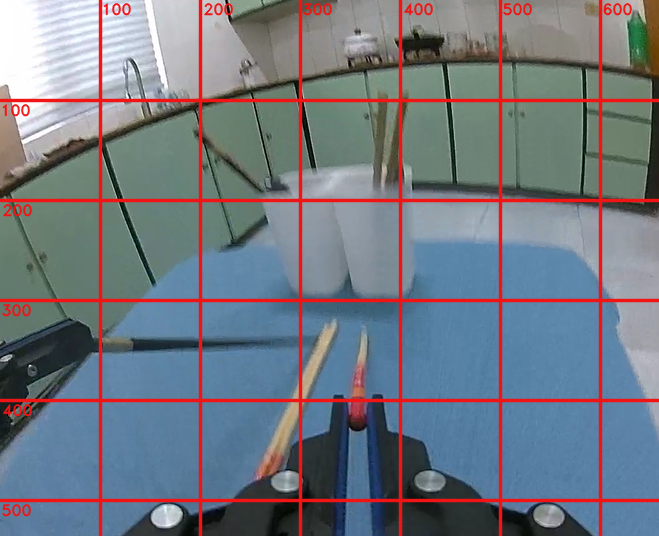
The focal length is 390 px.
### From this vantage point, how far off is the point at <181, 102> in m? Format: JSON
{"answer_m": 2.06}

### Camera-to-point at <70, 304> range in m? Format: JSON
{"answer_m": 1.22}

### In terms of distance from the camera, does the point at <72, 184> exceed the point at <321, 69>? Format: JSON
{"answer": false}

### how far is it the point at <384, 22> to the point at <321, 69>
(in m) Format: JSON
{"answer_m": 0.62}

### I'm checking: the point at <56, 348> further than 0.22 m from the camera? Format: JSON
{"answer": false}

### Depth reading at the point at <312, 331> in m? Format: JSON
{"answer_m": 0.37}

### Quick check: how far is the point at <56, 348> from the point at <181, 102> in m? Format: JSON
{"answer_m": 2.33}

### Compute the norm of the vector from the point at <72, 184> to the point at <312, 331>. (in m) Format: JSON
{"answer_m": 1.30}

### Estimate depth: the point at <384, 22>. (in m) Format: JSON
{"answer_m": 2.22}

